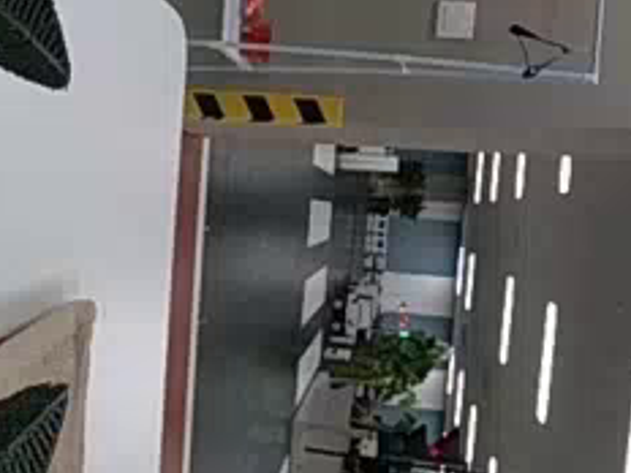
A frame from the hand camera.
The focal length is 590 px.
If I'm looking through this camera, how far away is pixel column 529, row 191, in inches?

307.6 in or so.

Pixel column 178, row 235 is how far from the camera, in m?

Pixel column 178, row 235 sits about 2.905 m away.

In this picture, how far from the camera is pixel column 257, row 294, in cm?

Its depth is about 461.2 cm.

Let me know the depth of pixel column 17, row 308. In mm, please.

Roughly 369 mm.

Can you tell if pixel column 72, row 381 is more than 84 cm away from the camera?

No.

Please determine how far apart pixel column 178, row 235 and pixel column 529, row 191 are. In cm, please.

I'd say 604.9 cm.

